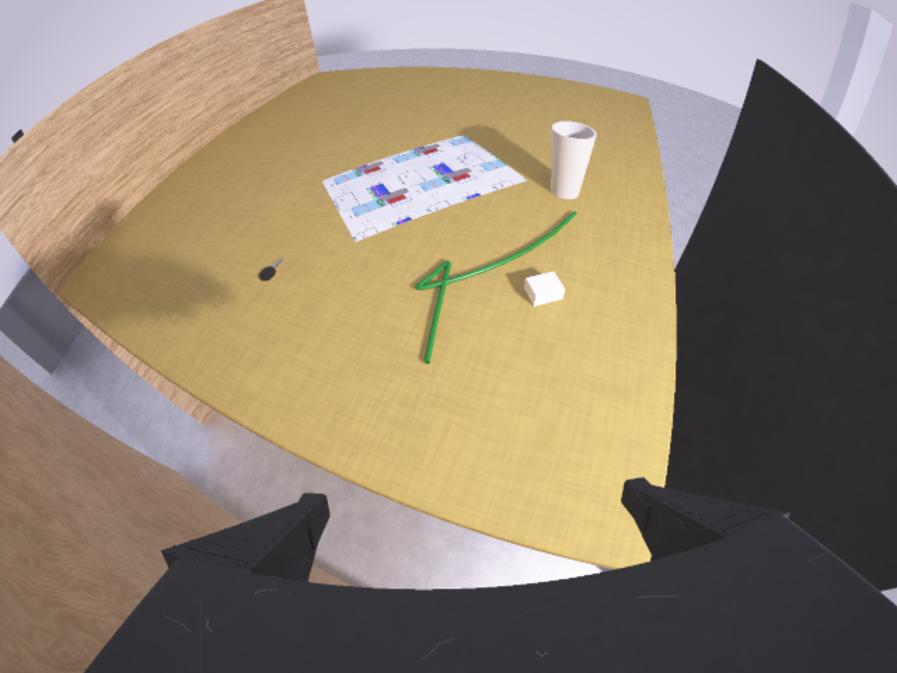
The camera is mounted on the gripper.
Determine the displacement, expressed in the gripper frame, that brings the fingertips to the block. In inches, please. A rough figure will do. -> 4 in to the right, 2 in up and 13 in forward
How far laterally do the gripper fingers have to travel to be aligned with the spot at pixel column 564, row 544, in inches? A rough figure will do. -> 4 in to the right
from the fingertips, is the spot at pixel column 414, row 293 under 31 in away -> yes
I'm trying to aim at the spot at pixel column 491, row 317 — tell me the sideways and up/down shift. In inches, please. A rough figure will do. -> 2 in to the right and 1 in up
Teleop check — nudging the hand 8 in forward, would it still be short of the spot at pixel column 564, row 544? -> no
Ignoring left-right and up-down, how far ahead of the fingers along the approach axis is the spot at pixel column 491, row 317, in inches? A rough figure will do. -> about 13 in
